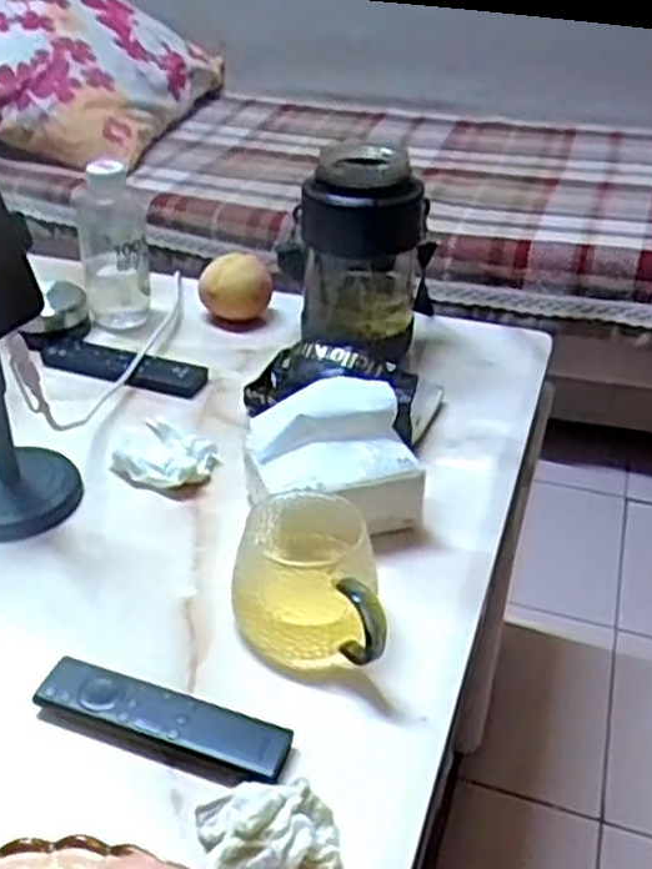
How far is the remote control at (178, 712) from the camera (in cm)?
55.0
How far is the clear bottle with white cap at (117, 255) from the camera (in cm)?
95.9
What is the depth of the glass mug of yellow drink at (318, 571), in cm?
60.8
